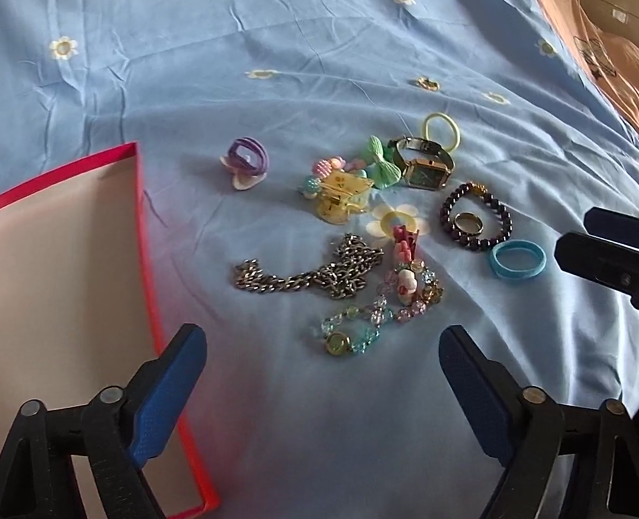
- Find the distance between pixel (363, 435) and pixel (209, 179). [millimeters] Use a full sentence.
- The vector from pixel (363, 435) to pixel (209, 179) has a length of 227mm.
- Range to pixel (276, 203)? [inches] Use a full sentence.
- The distance between the lens and pixel (276, 203) is 9.4in.
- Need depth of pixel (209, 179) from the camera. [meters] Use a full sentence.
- The distance from the camera to pixel (209, 179) is 0.261m.
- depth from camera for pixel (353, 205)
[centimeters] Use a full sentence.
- The estimated depth of pixel (353, 205) from the camera is 22.8cm.
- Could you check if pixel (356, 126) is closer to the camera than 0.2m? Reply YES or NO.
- NO
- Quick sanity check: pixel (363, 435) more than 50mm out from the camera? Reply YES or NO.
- YES
